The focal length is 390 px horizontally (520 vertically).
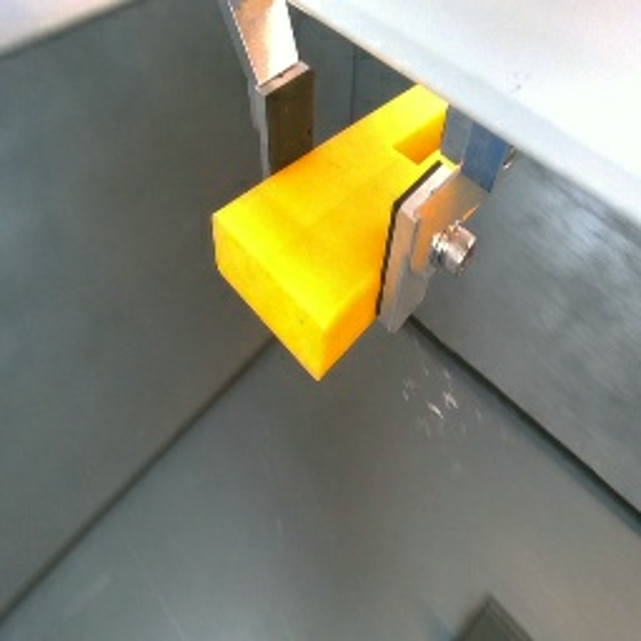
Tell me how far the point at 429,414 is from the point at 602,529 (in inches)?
5.13

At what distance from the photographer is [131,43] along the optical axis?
10.45 inches

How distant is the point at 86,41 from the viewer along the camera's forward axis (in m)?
0.25

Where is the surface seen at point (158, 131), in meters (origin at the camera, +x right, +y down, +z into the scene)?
(-0.109, -0.102, 0.276)

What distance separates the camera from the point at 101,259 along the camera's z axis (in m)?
0.26

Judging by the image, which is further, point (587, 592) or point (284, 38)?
point (587, 592)

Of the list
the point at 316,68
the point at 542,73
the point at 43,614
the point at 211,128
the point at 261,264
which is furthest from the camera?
the point at 316,68

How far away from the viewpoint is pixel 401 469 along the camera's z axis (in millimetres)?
291

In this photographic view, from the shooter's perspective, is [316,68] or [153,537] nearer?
[153,537]

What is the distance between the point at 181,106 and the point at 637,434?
0.37 metres

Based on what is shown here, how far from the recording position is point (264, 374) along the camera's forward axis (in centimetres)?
32.5

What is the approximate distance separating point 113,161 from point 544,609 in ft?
1.18

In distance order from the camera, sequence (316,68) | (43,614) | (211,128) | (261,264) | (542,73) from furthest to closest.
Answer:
(316,68)
(211,128)
(43,614)
(261,264)
(542,73)

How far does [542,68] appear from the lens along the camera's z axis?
61mm

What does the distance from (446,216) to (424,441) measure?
0.21 meters

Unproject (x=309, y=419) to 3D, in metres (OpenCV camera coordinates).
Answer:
(-0.003, 0.057, 0.307)

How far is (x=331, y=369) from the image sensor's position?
329 millimetres

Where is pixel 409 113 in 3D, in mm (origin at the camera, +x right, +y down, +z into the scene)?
(47, -77, 191)

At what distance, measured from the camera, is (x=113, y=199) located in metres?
0.26

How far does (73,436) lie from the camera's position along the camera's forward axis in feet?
0.83

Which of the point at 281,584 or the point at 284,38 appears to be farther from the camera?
the point at 281,584

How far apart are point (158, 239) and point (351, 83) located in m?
0.21
